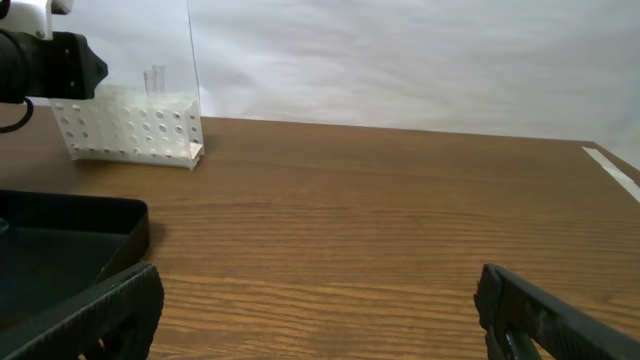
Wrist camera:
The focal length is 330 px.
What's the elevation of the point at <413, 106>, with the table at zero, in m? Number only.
0.048
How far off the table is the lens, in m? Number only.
0.250
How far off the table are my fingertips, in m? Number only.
0.170
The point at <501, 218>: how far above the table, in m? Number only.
0.000
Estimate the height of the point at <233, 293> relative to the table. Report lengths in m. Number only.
0.000
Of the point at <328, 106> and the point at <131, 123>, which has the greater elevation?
point at <131, 123>
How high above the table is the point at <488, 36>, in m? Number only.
0.179
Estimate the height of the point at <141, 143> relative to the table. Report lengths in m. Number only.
0.032
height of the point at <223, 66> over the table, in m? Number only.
0.097
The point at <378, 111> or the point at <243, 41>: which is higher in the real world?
point at <243, 41>
